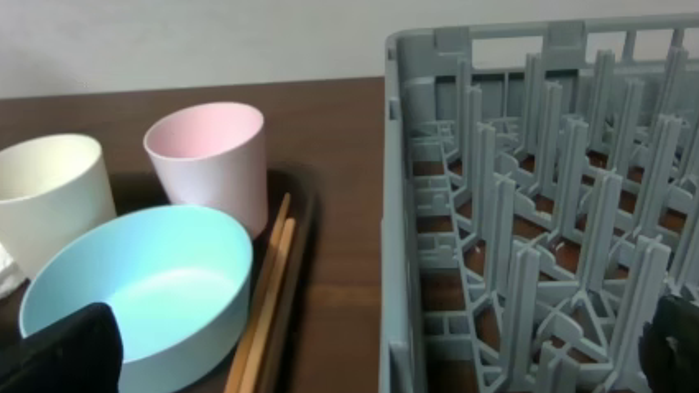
Along the line the hand is pointing, how far ahead of the fingertips does the light-blue bowl seen at (157, 263) lie (millimeters)?
Answer: 202
How far are you from the white cup seen at (33, 222)? Measure from the fingertips. Report lengths in millimeters.
Answer: 284
What's the lateral misalignment of the pink cup seen at (222, 178) relative to the jaws (millimeters)?
Answer: 95 to the left
